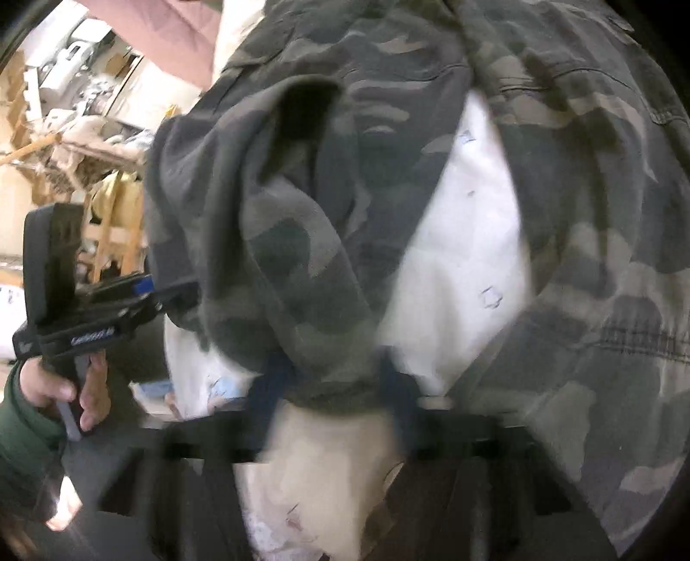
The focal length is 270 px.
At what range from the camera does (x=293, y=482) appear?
0.386ft

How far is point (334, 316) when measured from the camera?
0.346ft

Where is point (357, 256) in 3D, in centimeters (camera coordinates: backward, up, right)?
(-11.8, 1.4, 1.0)

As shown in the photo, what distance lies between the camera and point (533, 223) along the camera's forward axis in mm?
85

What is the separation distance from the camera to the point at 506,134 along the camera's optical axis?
0.090 m

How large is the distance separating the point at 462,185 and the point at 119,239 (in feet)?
5.698

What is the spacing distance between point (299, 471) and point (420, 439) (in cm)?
8.9

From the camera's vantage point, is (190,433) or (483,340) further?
(483,340)

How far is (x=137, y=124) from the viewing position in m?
1.417

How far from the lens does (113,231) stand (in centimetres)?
116.7

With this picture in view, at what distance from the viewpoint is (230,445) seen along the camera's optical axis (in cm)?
6.4

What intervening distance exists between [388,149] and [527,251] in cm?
8.1

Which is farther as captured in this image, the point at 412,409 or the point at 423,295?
the point at 423,295

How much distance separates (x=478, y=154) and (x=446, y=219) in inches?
1.48

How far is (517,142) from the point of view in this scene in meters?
0.086

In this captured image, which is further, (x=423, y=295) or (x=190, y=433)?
(x=423, y=295)

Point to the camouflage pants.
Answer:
(582, 259)

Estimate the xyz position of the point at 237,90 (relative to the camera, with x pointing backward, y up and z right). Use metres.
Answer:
(-0.201, 0.198, -0.097)
